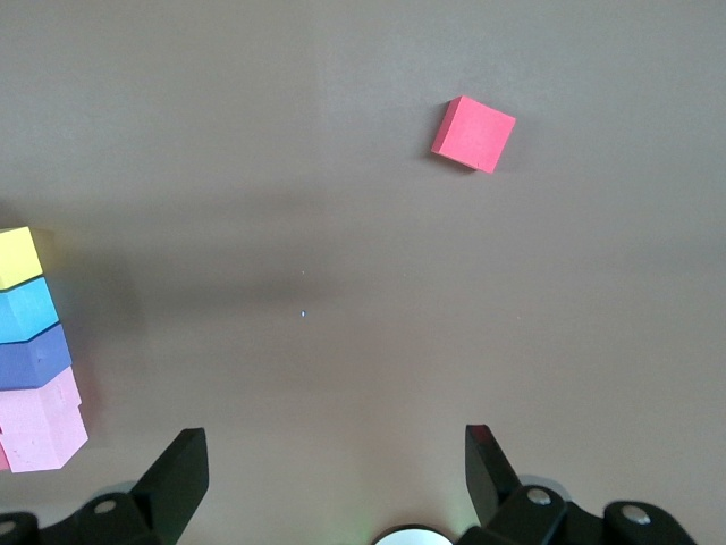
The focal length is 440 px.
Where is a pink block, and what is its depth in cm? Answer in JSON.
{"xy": [474, 131], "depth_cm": 44.1}
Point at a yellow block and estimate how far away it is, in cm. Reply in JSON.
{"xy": [18, 256], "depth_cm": 51.0}
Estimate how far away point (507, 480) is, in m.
0.115
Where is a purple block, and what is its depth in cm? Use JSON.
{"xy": [34, 362], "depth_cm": 51.8}
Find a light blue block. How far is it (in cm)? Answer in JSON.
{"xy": [28, 315], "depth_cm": 51.7}
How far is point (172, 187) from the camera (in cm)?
51.5
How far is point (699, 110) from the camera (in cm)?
48.8
